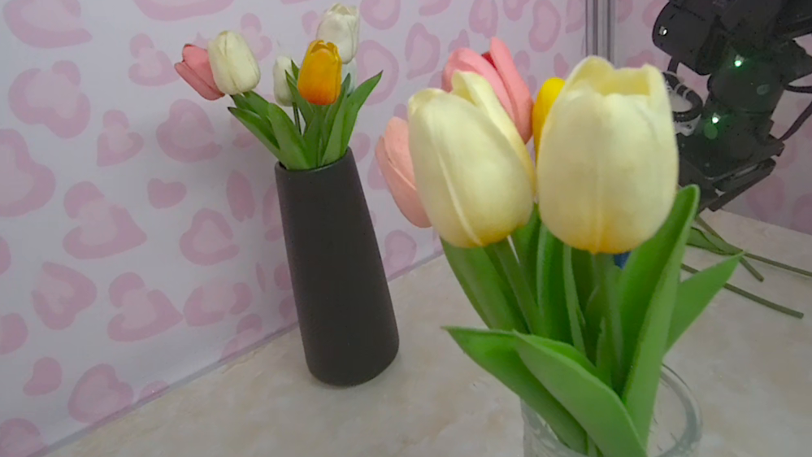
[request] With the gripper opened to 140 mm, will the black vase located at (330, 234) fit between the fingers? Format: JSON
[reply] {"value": true}
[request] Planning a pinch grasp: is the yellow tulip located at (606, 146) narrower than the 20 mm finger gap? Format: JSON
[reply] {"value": false}
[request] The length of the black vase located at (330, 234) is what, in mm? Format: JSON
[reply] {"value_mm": 205}
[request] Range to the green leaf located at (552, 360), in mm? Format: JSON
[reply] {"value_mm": 157}
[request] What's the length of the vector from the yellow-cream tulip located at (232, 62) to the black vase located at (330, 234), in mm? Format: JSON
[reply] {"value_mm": 159}
